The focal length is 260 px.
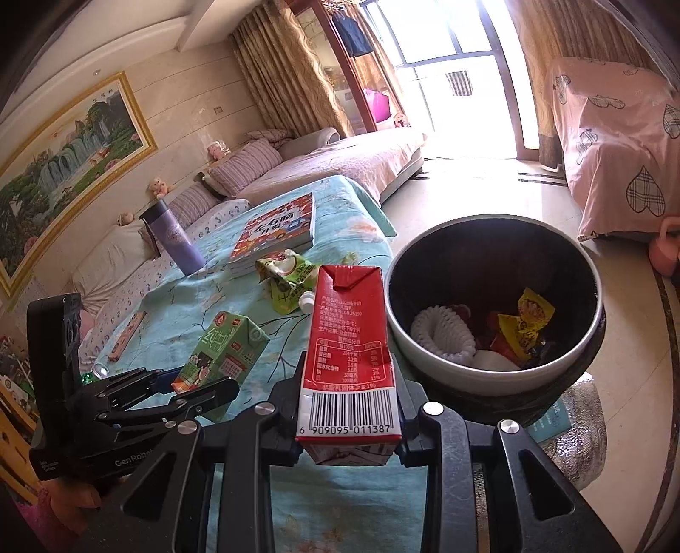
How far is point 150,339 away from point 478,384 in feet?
1.767

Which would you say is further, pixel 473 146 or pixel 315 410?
pixel 473 146

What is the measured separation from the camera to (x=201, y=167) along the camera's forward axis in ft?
6.983

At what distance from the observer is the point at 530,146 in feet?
4.659

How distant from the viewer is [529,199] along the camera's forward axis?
1129mm

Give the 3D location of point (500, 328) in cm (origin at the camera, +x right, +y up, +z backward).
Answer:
(17.5, -4.1, -25.8)

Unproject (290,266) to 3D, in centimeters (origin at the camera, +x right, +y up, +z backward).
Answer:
(-7.0, 3.3, -33.1)

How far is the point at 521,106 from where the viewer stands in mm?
1233

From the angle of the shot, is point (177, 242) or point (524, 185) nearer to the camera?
point (177, 242)

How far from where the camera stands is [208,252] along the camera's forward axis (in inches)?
24.63

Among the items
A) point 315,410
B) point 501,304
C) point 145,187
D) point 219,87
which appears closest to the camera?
point 315,410

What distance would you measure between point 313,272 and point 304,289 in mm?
23

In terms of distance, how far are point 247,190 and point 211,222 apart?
1.587 feet

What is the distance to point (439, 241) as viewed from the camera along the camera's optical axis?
0.898 feet

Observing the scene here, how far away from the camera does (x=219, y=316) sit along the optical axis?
7.97 inches

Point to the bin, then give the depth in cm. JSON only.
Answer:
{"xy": [493, 297], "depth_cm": 28.4}

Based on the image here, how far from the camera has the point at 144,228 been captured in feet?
5.585

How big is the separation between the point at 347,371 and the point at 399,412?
0.075ft
